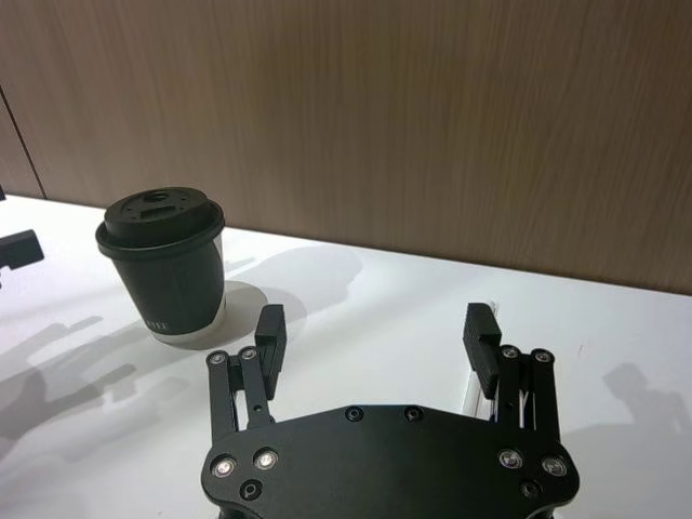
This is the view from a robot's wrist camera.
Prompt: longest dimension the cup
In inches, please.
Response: approximately 4.6 in

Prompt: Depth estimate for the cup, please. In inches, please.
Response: approximately 11.2 in

